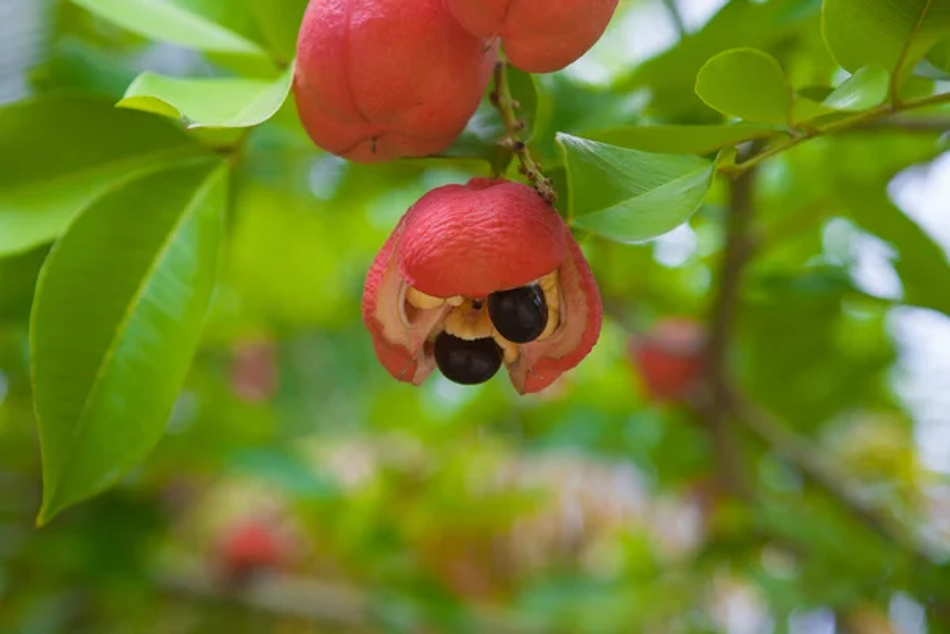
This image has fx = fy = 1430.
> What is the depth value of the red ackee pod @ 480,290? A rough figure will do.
42 centimeters.
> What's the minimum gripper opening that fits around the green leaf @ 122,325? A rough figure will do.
6 centimeters.
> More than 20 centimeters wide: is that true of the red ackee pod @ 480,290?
No.
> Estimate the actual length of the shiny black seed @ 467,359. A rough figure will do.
2 centimeters.
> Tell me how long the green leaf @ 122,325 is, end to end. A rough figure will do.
13 centimeters.
